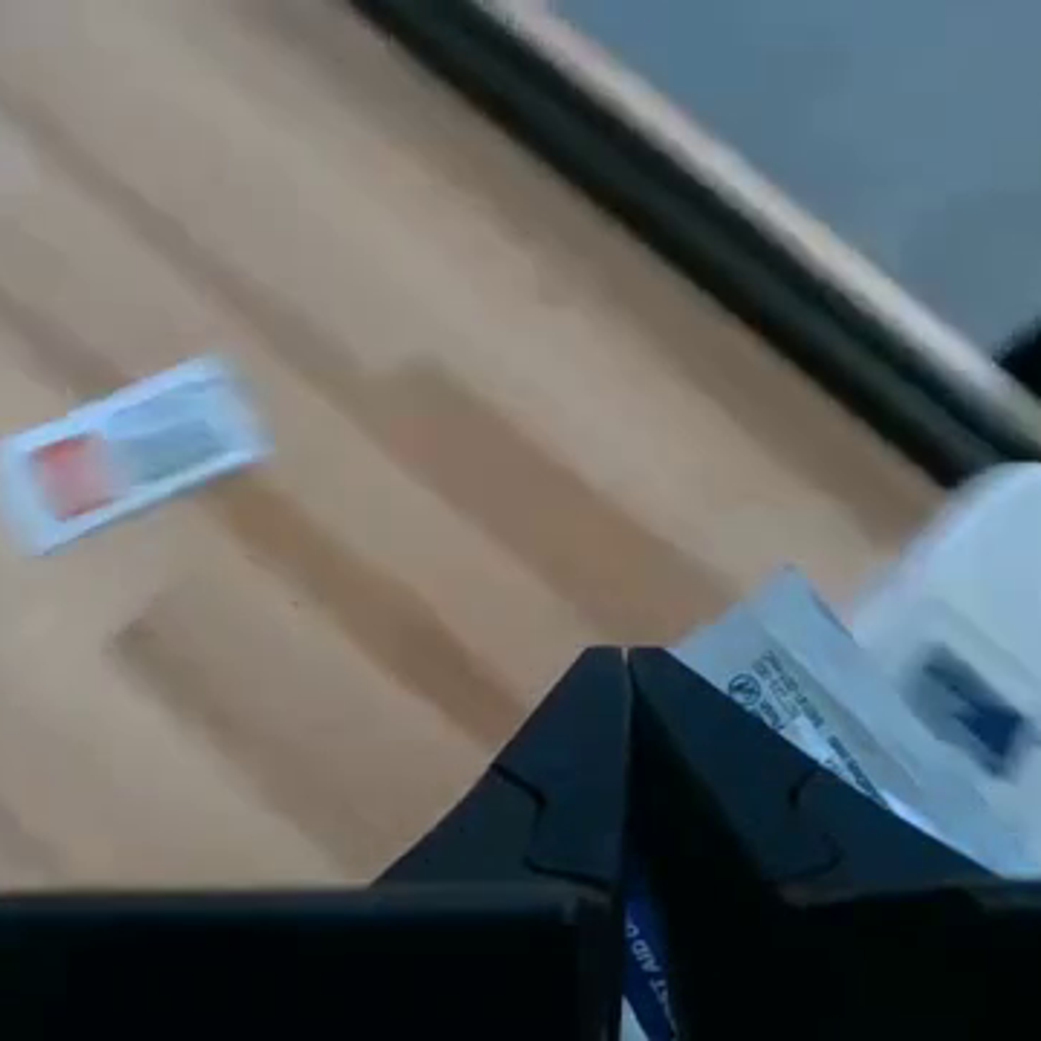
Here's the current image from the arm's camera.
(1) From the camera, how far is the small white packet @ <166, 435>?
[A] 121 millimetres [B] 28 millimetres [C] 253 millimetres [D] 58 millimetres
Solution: [C]
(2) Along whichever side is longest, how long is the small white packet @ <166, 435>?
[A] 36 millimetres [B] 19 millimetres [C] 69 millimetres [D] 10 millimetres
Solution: [C]
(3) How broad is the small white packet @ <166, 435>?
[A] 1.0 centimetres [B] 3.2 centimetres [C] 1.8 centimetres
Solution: [B]
